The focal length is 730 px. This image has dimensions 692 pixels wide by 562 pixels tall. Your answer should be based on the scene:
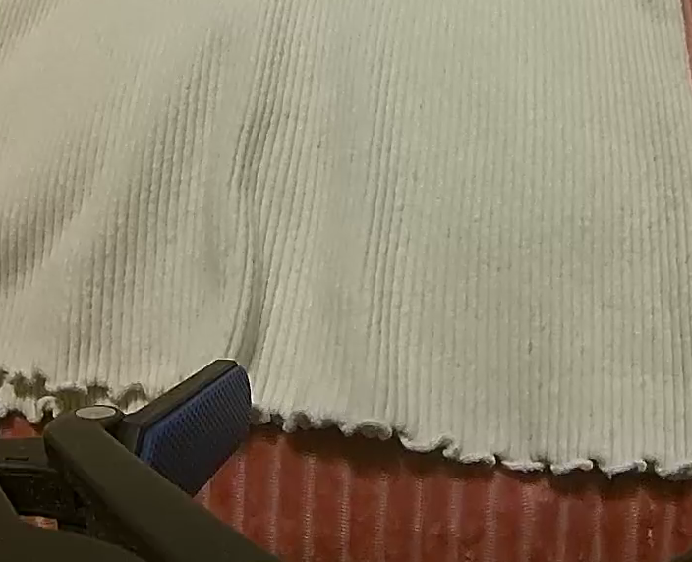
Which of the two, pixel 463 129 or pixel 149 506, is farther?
pixel 463 129

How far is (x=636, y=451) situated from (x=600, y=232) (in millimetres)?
78

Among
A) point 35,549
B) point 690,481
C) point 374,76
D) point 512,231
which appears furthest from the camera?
point 374,76

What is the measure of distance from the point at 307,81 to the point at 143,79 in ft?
0.242

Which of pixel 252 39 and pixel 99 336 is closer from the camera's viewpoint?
pixel 99 336

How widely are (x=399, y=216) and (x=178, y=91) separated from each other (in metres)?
0.110

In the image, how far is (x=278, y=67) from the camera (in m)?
0.296

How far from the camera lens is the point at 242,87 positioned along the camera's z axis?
293mm

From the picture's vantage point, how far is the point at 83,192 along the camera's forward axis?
0.289 metres

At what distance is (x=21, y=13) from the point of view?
33.2cm

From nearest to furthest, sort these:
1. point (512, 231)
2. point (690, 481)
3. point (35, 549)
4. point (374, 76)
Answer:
point (35, 549), point (690, 481), point (512, 231), point (374, 76)

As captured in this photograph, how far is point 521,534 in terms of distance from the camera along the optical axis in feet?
0.752

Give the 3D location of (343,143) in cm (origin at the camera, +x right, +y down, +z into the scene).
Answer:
(-0.1, -5.2, 27.8)

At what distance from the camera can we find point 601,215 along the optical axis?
24.9 cm

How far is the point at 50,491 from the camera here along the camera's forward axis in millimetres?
89

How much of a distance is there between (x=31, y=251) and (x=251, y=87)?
0.115 meters

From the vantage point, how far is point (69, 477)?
0.085 metres

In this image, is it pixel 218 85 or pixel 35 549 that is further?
pixel 218 85

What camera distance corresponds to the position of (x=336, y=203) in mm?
270

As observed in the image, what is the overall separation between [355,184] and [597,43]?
0.375 feet

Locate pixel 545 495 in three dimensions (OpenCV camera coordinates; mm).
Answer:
(64, 73, 232)

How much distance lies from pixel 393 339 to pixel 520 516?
74mm

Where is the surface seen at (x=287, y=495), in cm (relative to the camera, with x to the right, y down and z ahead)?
(-2.2, 7.4, 24.6)
